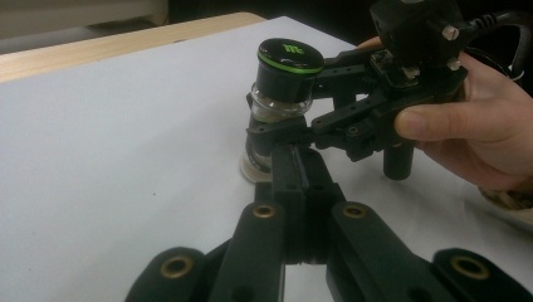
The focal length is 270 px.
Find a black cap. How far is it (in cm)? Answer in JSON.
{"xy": [291, 61], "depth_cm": 15.5}
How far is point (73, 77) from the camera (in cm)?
28.5
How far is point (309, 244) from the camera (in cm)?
8.0
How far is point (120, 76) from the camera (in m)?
0.303
